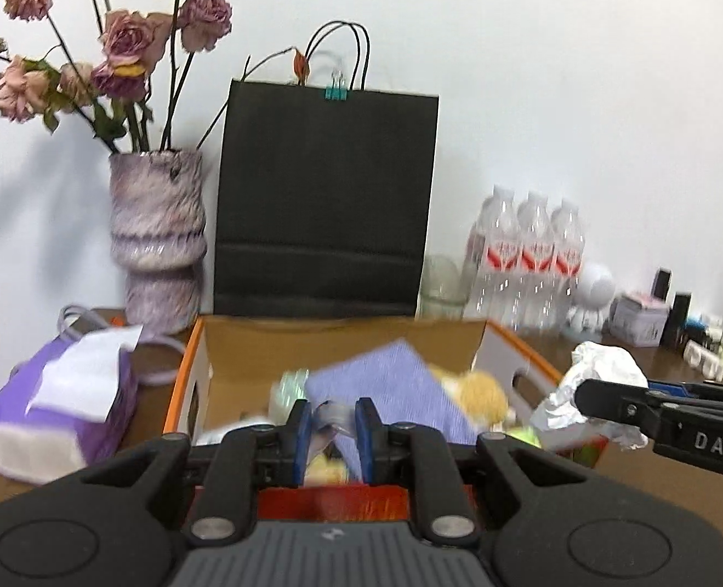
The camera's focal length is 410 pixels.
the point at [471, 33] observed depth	52.4 centimetres
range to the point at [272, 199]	47.3 centimetres
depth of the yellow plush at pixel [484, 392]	36.1 centimetres
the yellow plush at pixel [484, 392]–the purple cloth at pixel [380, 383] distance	10.4 centimetres
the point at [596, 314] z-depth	64.4 centimetres
